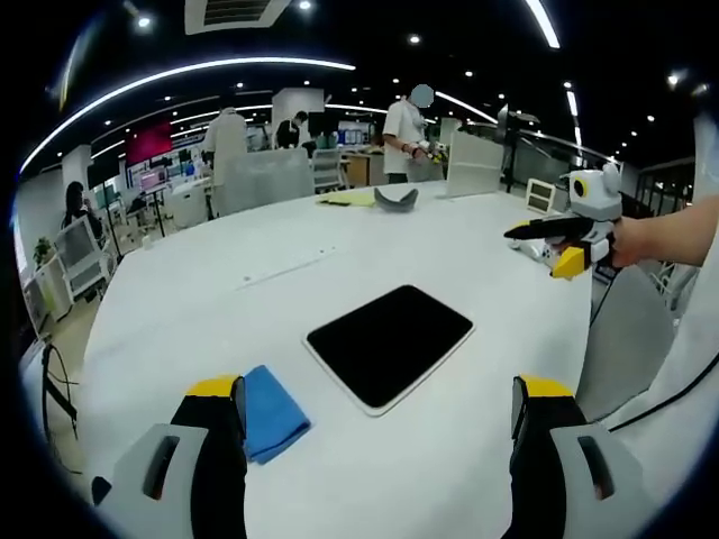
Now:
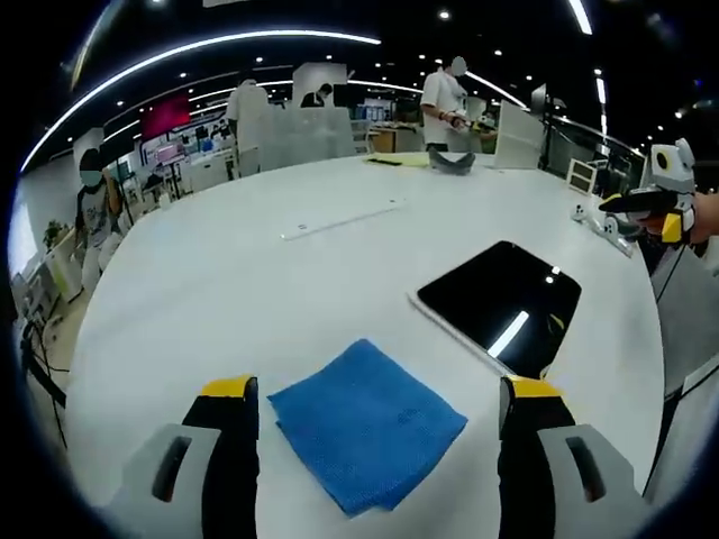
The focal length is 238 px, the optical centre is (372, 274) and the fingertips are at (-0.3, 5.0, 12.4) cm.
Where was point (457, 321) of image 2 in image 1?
[331, 357]
